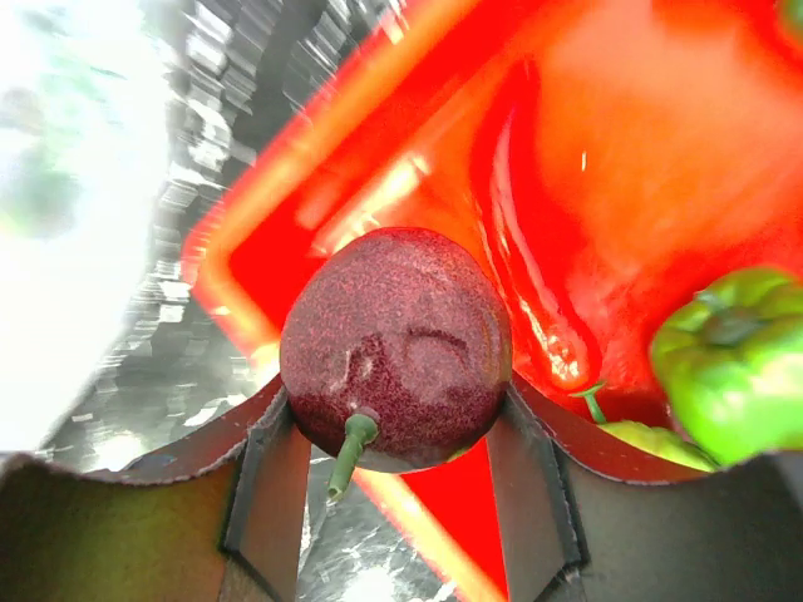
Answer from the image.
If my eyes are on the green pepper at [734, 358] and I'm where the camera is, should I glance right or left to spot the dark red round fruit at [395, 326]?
left
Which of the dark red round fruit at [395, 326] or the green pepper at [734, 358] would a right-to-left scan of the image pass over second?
the dark red round fruit
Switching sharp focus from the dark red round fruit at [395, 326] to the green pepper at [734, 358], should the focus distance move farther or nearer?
farther
